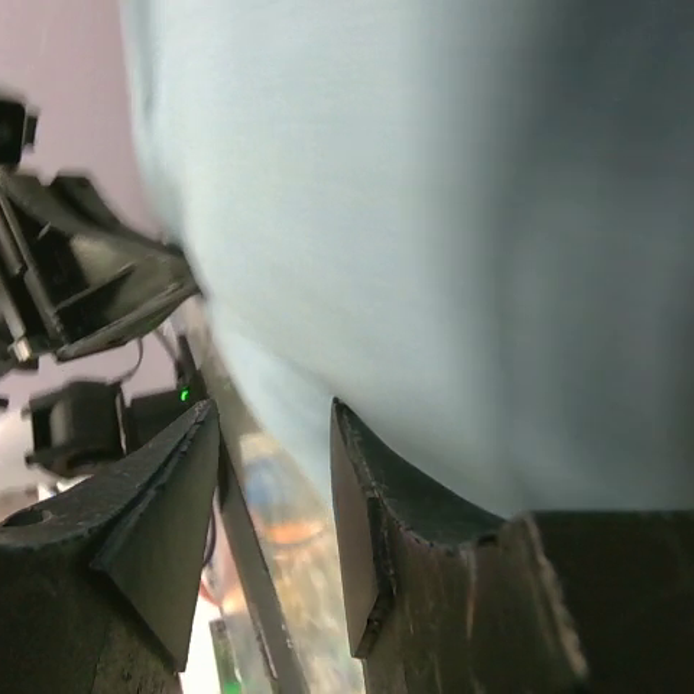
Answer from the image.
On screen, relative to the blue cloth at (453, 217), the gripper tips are lower.
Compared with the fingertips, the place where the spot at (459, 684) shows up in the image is lower.
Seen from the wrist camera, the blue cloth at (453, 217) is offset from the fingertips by 1.3 in right.
